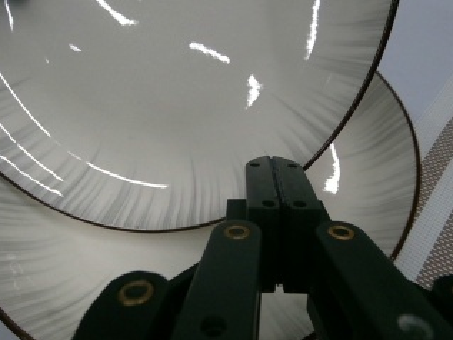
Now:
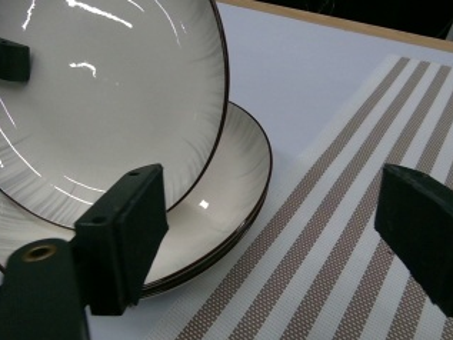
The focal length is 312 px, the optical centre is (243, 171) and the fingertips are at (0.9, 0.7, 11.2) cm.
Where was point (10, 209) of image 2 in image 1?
[6, 190]
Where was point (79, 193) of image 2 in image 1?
[104, 163]
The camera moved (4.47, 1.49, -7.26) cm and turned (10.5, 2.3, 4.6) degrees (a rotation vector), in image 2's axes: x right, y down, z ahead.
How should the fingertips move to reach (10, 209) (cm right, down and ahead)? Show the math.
In image 1: (6, 190)
Lens distortion: small
Without the rotation = (6, 190) rotated by (-10.5, -2.3, -4.6) degrees = (-18, 271)
Shift in y = 271 − 209 = 62 px
Pixels from centre = 271 − 171 = 100 px
Depth = (focal length × move down − pixels from centre × move ahead) / shift = (312 × 1.49 − 100 × (-7.26)) / 62 = (464.88 − (-726)) / 62 = 1190.88 / 62 = 19.2 cm
Right of the camera ≈ -14.5 cm
Down from the camera ≈ 2.4 cm
Offset = (right, down, depth) − fingertips = (-14.5, 2.4, 19.2) − (0.9, 0.7, 11.2) = (-15.4, 1.7, 8.0) cm
Between the fingers? no
